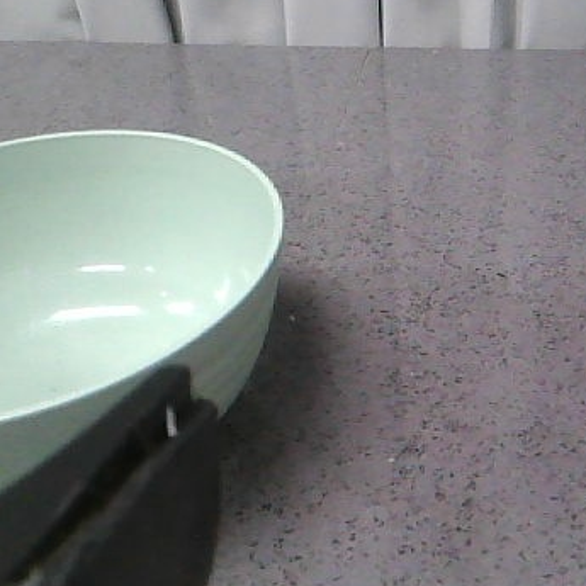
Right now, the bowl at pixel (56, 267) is 35.2 cm from the gripper tips.
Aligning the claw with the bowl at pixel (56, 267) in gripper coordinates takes 18.3 cm to the left and 11.2 cm down.
